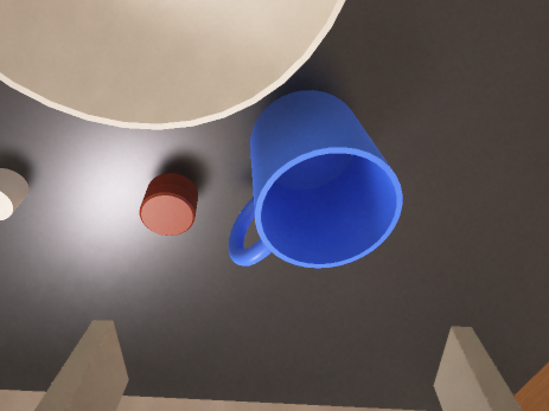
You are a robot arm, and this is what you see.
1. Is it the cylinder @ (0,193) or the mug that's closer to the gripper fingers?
mug
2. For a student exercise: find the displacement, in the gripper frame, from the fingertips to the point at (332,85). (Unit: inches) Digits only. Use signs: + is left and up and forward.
(-1.2, 1.3, 6.8)
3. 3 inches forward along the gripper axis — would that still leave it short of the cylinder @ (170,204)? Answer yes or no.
Yes.
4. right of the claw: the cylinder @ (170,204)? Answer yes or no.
No.
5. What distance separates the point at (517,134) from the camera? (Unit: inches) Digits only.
10.6
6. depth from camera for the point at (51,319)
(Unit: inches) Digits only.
12.8
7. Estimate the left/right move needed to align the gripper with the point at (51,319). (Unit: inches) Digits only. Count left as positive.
7.8
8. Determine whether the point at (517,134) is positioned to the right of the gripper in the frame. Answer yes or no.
Yes.
